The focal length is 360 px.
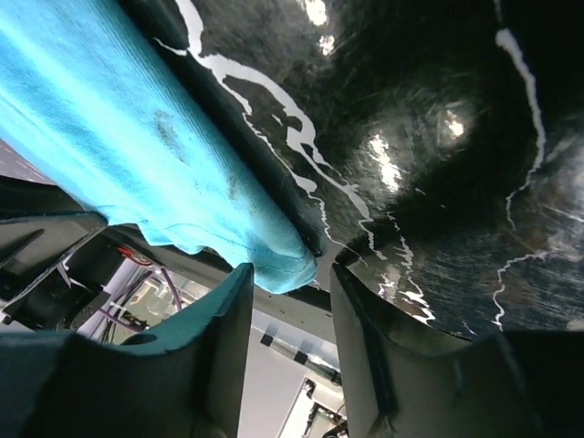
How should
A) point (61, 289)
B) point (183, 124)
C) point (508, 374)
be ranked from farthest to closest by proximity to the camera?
1. point (61, 289)
2. point (183, 124)
3. point (508, 374)

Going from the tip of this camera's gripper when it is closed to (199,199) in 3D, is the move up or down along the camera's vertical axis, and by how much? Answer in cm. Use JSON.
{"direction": "up", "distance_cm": 2.8}

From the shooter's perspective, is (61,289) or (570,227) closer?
(570,227)

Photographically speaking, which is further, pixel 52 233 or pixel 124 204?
pixel 52 233

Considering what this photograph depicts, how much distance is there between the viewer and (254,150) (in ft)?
0.317

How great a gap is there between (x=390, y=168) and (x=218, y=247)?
120 millimetres

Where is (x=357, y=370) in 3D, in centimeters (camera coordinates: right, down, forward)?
(1.5, 3.6, 8.8)

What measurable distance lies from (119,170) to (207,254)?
17.3 cm

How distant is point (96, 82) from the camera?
8.4 centimetres

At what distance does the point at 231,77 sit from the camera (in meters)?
0.074

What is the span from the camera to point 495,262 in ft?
0.287

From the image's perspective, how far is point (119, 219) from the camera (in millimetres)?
244

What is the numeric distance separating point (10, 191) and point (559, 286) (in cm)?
30.6

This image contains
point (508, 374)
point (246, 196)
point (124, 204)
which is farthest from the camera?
point (124, 204)

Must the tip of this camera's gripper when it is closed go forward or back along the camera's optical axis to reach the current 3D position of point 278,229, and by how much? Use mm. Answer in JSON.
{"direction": "back", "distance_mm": 25}

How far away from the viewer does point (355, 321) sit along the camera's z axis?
0.088 metres

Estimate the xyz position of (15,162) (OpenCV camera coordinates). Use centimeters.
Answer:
(-28.9, -6.2, 36.4)

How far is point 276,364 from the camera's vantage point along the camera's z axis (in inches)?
84.67

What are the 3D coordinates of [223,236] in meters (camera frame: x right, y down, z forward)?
(-0.032, 0.006, 0.159)

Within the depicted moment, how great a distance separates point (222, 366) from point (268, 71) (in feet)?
0.213

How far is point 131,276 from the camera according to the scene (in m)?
0.866

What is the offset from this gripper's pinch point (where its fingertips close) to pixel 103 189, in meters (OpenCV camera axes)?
(-0.106, -0.038, 0.050)

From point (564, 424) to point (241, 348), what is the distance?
0.095 meters

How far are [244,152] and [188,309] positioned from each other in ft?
0.150

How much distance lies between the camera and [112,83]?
82mm

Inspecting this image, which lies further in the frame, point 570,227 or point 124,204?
point 124,204

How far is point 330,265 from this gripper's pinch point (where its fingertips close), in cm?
1.7
